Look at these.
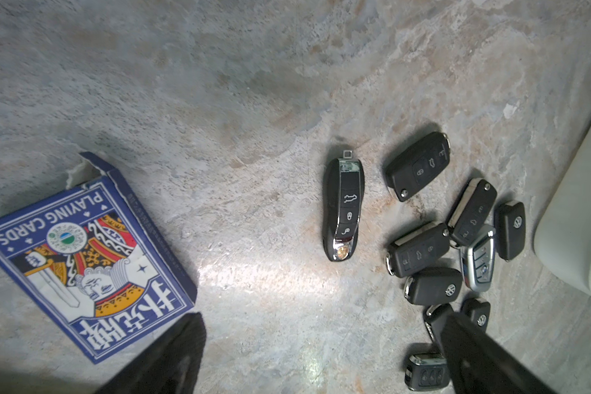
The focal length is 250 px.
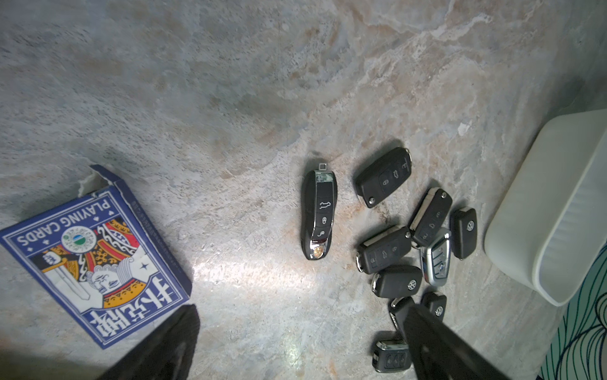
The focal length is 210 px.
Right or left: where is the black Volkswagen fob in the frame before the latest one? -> right
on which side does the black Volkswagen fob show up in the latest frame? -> right
